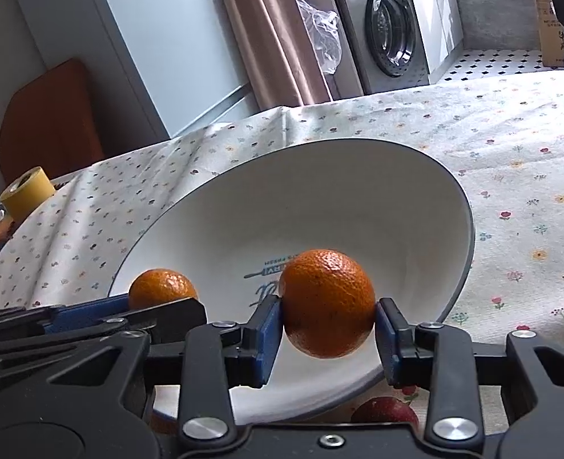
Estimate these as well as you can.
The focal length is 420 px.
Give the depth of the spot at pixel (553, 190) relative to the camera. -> 22.1 centimetres or so.
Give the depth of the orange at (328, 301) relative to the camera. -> 13.1 centimetres or so.
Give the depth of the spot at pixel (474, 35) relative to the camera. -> 230.5 centimetres or so.
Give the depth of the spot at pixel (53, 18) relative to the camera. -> 97.8 centimetres or so.
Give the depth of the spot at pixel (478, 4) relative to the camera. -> 214.8 centimetres or so.
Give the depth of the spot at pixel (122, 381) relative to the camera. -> 7.2 centimetres or so.
